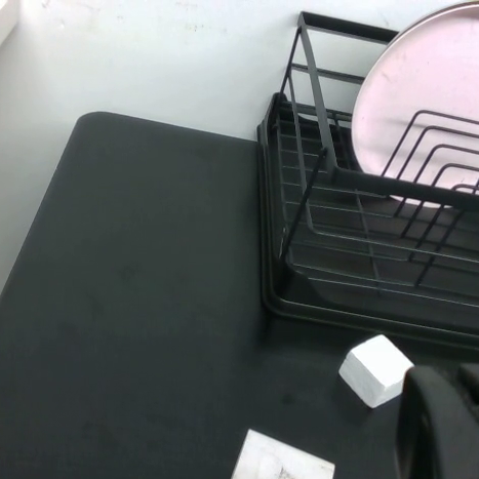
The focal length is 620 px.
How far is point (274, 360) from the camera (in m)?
0.447
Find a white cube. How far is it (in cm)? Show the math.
Position in the image: (376, 369)
Edges: (354, 392), (397, 349)
Span in pixels = √((397 - 354)² + (392 - 349)²) = 61 px
True span ≈ 4.3 cm
Distance from the camera = focal length · true span / span in pixels = 620 · 4.3 / 61 = 43.7 cm
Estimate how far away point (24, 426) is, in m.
0.372
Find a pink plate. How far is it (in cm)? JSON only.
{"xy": [443, 103], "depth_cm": 61.3}
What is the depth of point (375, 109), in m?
0.617
